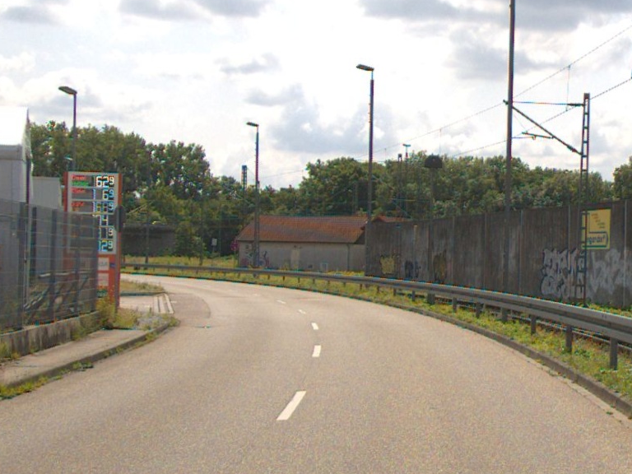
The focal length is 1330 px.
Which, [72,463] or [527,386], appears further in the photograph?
[527,386]

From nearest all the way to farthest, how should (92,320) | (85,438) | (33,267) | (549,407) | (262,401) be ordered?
(85,438) < (549,407) < (262,401) < (33,267) < (92,320)

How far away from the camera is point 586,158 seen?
4772 centimetres

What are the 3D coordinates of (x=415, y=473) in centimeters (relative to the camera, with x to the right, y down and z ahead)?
(69, 158, 925)

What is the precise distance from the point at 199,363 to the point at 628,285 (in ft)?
106

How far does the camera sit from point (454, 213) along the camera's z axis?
73.1m

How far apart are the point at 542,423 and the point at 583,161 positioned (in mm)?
36980

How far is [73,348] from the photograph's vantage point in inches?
856

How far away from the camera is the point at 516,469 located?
9.26 m

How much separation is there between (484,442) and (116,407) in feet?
15.5

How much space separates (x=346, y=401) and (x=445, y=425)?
2.23 meters

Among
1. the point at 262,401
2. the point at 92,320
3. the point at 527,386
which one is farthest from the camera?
the point at 92,320

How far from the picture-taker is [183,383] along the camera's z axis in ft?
54.5

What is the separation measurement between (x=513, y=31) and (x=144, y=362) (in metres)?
16.5

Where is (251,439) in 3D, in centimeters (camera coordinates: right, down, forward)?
(-53, 162, 1132)

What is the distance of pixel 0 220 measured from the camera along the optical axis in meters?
20.1

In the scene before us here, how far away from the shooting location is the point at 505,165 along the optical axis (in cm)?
3333

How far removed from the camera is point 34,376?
56.3ft

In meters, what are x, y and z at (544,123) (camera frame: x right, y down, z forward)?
(8.21, -3.95, 47.58)

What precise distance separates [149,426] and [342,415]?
1.80m

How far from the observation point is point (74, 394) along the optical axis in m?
15.6

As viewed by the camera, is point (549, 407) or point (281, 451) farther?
point (549, 407)

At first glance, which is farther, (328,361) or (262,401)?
(328,361)
